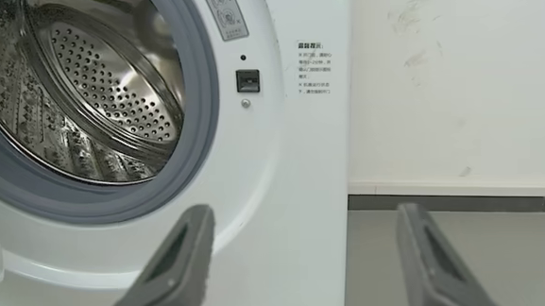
Is the surface at (428, 167) nearer the camera than the surface at (482, 12) is?
A: Yes
B: No
=> B
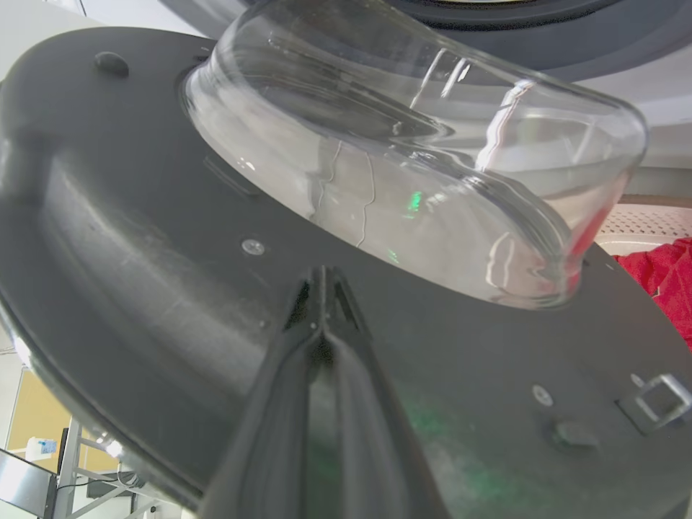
Is the surface at (657, 214) nearer the camera than the surface at (670, 138) is?
A: No
B: Yes
=> A
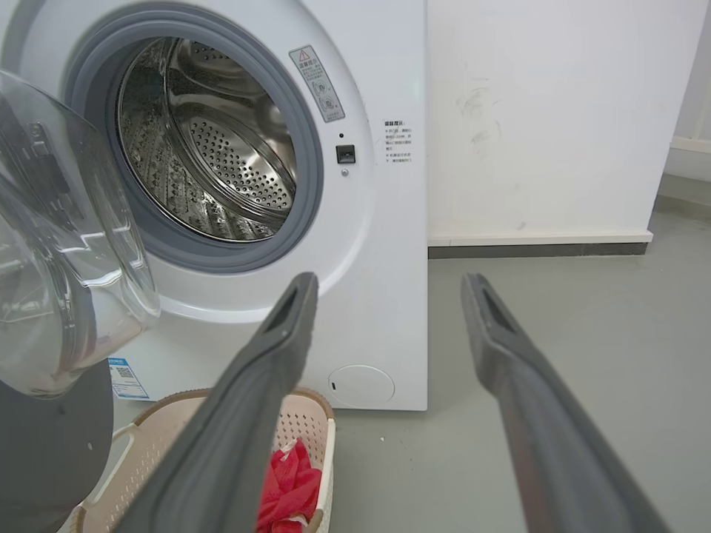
Is the surface at (595, 95) nearer the camera than the surface at (478, 212) is?
A: Yes
B: No
=> A
